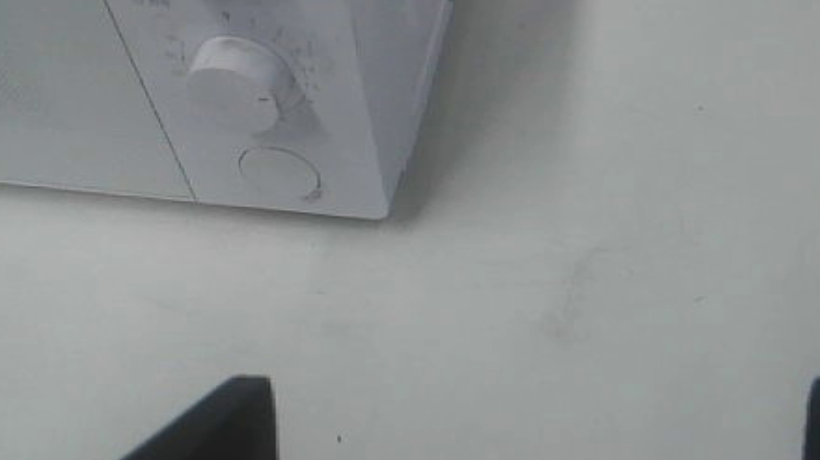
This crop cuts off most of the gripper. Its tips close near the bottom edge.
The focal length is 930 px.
end effector lateral offset to the round inset button seen at [280, 174]: left 11.2 centimetres
the round inset button seen at [280, 174] camera distance: 41.6 centimetres
